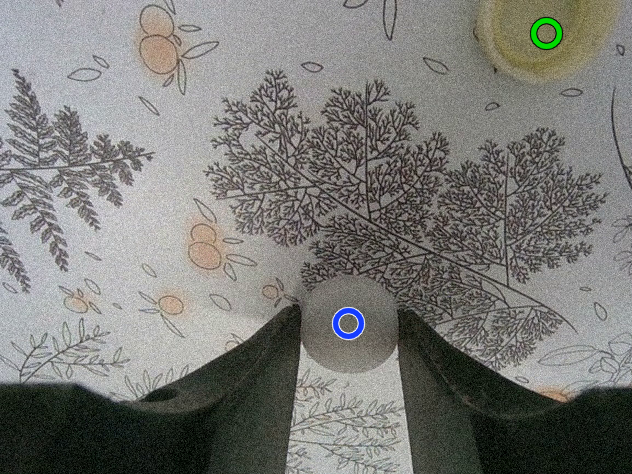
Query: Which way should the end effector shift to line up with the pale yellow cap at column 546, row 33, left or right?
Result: The answer is right.
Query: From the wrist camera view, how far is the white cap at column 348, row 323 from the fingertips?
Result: roughly 14 mm
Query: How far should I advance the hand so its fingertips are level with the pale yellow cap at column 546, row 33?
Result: 35 mm along the approach axis.
